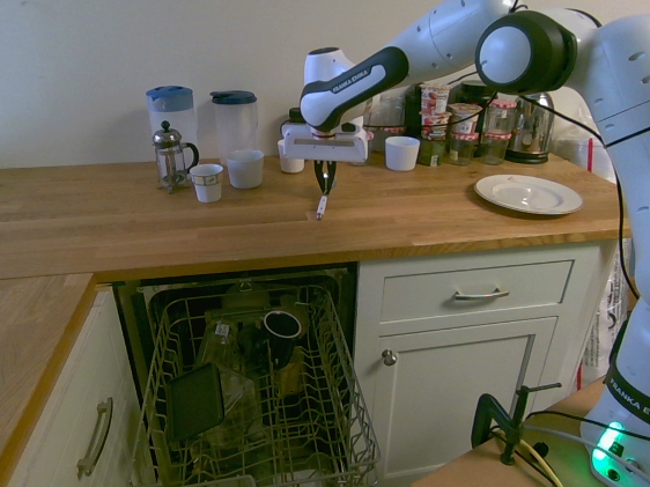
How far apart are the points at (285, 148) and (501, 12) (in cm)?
57.0
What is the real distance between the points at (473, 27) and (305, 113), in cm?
33.9
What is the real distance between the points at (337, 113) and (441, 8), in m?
0.247
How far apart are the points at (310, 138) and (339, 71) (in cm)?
18.2
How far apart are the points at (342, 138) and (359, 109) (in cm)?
13.4
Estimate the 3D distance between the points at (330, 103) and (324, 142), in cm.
22.2
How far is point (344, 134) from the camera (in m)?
1.037
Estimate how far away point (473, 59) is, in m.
0.711
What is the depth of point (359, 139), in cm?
103.7
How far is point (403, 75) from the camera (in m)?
0.755
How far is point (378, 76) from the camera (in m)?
0.773
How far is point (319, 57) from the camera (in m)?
0.944
